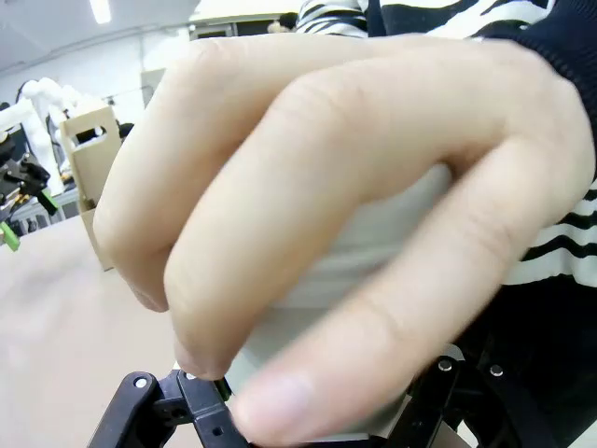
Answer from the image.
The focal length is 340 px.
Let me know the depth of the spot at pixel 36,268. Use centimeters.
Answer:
47.2 centimeters
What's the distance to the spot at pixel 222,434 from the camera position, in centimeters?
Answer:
7.2 centimeters
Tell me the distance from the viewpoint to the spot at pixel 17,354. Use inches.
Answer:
10.6 inches
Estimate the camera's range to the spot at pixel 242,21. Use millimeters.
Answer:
5137 millimeters
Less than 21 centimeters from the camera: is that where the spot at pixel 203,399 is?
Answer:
Yes
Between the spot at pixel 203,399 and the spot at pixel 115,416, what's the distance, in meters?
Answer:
0.026 meters
